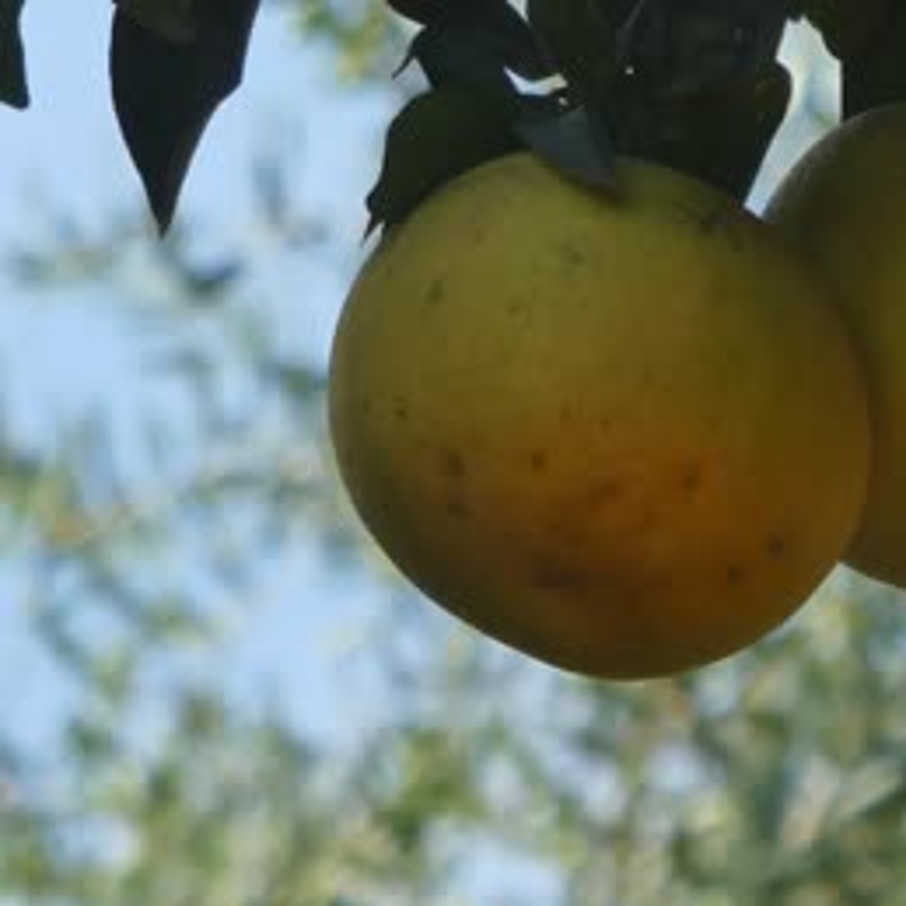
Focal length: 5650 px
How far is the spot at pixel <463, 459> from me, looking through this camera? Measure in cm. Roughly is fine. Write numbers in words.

One hundred two centimetres

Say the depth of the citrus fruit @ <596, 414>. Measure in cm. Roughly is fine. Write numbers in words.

One hundred one centimetres

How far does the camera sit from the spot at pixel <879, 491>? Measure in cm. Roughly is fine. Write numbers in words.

One hundred eight centimetres

